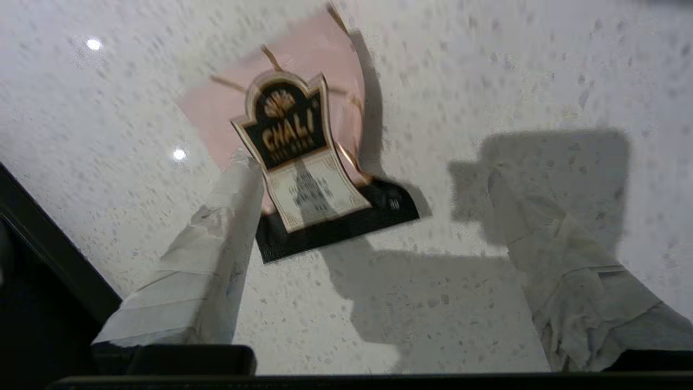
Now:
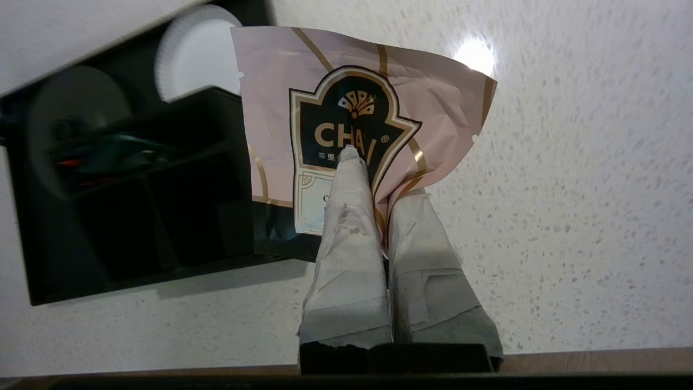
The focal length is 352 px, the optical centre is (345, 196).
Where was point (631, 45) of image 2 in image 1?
out of view
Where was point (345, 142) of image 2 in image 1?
moved
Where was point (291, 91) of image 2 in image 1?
moved
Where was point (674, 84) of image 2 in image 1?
[526, 35]
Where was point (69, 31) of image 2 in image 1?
out of view
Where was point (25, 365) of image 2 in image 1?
out of view
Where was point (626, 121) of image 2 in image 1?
[474, 119]
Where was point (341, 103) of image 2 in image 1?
moved
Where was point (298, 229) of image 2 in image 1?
moved
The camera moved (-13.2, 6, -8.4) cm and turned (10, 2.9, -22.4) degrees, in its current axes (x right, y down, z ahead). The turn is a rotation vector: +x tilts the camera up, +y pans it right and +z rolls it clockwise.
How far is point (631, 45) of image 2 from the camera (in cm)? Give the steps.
In image 1: out of view, so can't triangulate
Depth ≈ 21.4 cm
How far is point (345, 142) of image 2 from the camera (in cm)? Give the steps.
In image 1: it moved, so can't triangulate
Depth ≈ 11.7 cm
